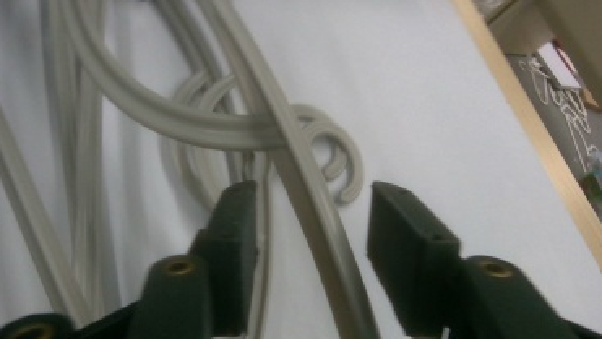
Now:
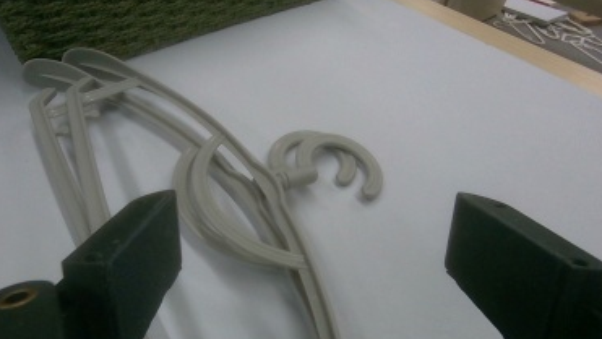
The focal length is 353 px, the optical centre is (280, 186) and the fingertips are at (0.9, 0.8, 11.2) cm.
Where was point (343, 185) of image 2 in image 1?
[326, 179]
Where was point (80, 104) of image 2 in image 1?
out of view
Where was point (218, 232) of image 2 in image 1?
[196, 173]
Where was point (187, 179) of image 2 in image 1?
[189, 103]
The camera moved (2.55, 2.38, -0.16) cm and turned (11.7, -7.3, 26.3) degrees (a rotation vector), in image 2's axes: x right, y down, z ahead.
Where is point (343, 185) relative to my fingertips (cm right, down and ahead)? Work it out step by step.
Same point in image 1: (326, 179)
Lens distortion: small
Without the rotation = (326, 179) rotated by (-11.7, 7.3, -26.3) degrees = (380, 219)
Parallax in x = 380 - 343 = 37 px
Pixels from centre = 380 - 280 = 100 px
Depth = (focal length * move right - pixels from centre * move ahead) / parallax = (353 * 2.55 - 100 * (-0.16)) / 37 = (900.15 - (-16)) / 37 = 916.15 / 37 = 24.8 cm
Right of the camera = (x - centre x) * depth / focal length = (343 - 280) * 24.8 / 353 = 4.4 cm
Down from the camera = (y - centre y) * depth / focal length = (185 - 186) * 24.8 / 353 = -0.1 cm
From the fingertips = (right, down, depth) - fingertips = (4.4, -0.1, 24.8) - (0.9, 0.8, 11.2) = (3.5, -0.9, 13.6) cm
Between the fingers? no
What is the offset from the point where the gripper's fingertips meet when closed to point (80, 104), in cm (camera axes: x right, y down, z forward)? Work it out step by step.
Same point in image 1: out of view, so can't triangulate
Depth by eye: about 27.6 cm
Right of the camera: about -15.8 cm
Down from the camera: about -6.4 cm
From the fingertips = (right, down, depth) - fingertips = (-15.8, -6.4, 27.6) - (0.9, 0.8, 11.2) = (-16.7, -7.2, 16.4) cm
Between the fingers? no
